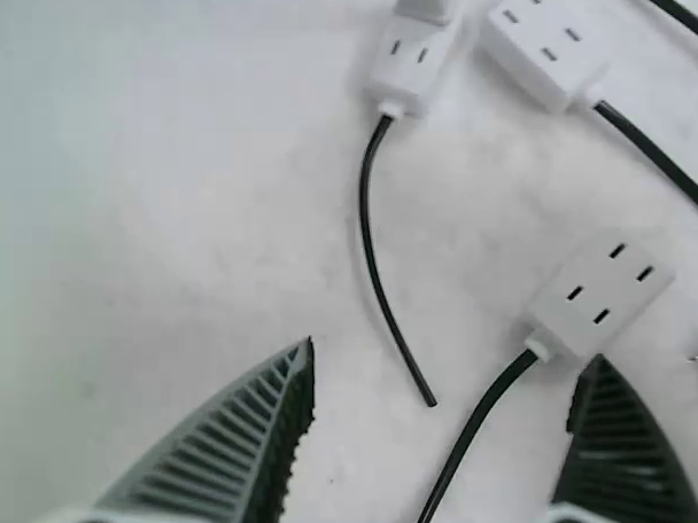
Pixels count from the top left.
Is pixel [48, 137] at a shallower depth than pixel [679, 512]? Return a boolean.
false
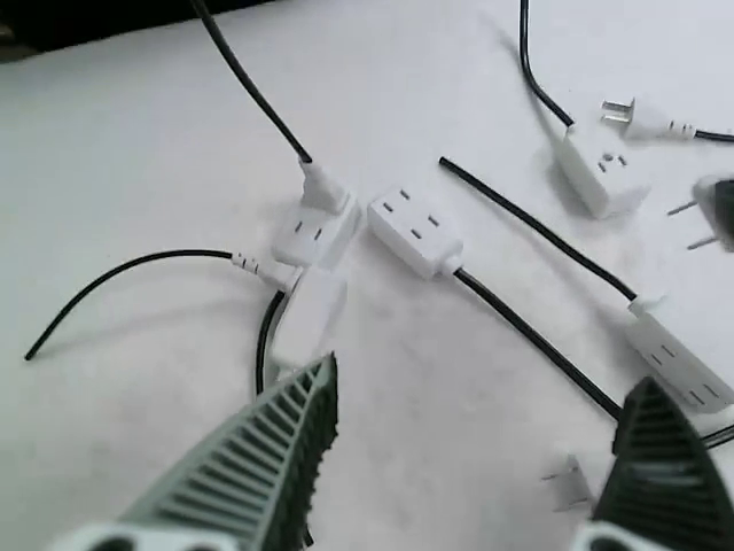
Is pixel [664, 447] at a shallower depth than pixel [522, 303]? Return a boolean.
true
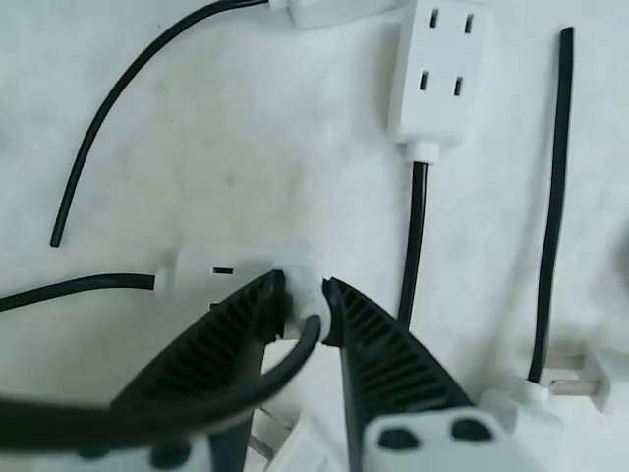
Is pixel [49, 95] at a shallower depth than the white plug at [197, 275]? Return a boolean.
false
